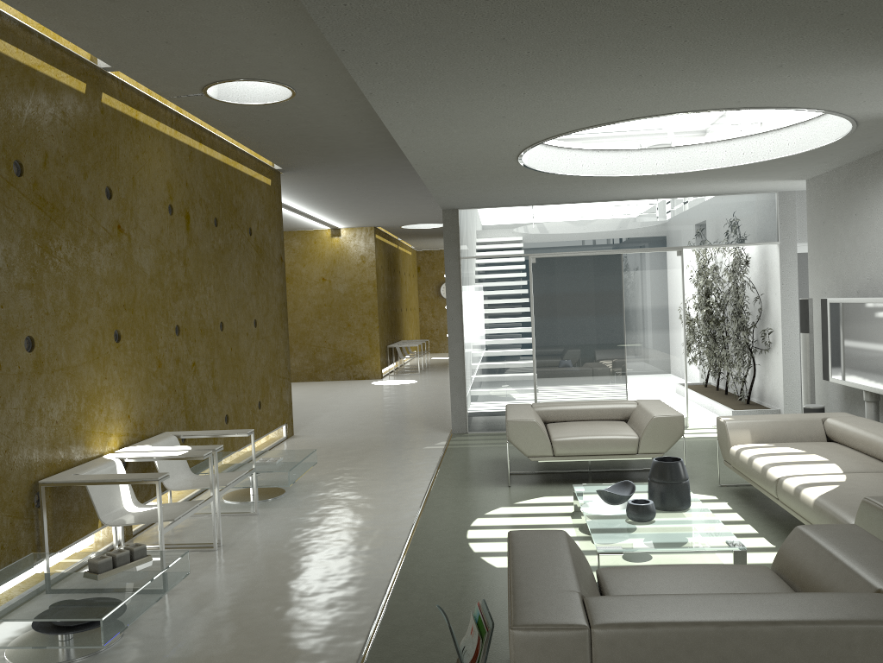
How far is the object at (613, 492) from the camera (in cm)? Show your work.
Edge pixels: (601, 498), (635, 485)
Actual size: about 24.3 cm
Size in pixels = sqrt((635 - 601)^2 + (498 - 485)^2) = 36 px
Focal length: about 760 px
Depth = focal length * actual size / size in pixels = 760 * 24.3 / 36 = 513.0 cm
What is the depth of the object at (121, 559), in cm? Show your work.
Edge pixels: (83, 575), (150, 555)
Actual size: about 35.4 cm
Size in pixels = sqrt((150 - 83)^2 + (575 - 555)^2) = 70 px
Depth = focal length * actual size / size in pixels = 760 * 35.4 / 70 = 384.3 cm
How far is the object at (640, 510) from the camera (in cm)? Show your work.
Edge pixels: (626, 511), (656, 511)
Actual size: about 18.5 cm
Size in pixels = 656 - 626 = 30 px
Depth = focal length * actual size / size in pixels = 760 * 18.5 / 30 = 468.7 cm
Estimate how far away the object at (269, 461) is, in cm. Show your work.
Edge pixels: (256, 461), (283, 460)
Actual size: about 22.5 cm
Size in pixels = sqrt((283 - 256)^2 + (461 - 460)^2) = 27 px
Depth = focal length * actual size / size in pixels = 760 * 22.5 / 27 = 633.3 cm
